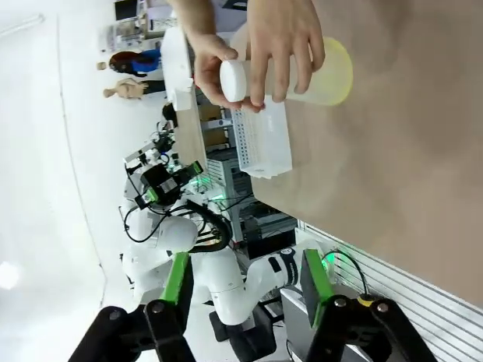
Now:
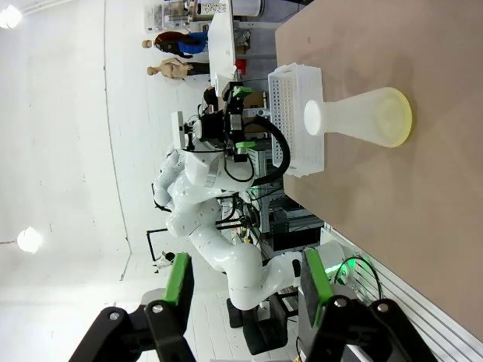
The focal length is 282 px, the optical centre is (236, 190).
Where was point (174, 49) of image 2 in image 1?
[129, 69]
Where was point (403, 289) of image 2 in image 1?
[387, 274]
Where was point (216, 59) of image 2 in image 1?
[172, 75]
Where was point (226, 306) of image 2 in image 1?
[209, 320]
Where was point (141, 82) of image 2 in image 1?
[98, 105]
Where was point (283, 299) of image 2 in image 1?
[266, 306]
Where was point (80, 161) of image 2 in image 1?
[45, 191]
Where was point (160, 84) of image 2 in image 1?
[117, 106]
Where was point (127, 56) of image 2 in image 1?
[82, 80]
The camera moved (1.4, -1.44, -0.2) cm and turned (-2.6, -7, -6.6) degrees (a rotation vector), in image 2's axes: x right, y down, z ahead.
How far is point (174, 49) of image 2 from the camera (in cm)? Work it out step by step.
Match in image 1: (129, 69)
Lens distortion: too large to triangulate
Depth by eye ≈ 378.5 cm
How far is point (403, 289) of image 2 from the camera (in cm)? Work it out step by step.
Match in image 1: (387, 274)
Lens distortion: too large to triangulate
Depth by eye ≈ 59.5 cm
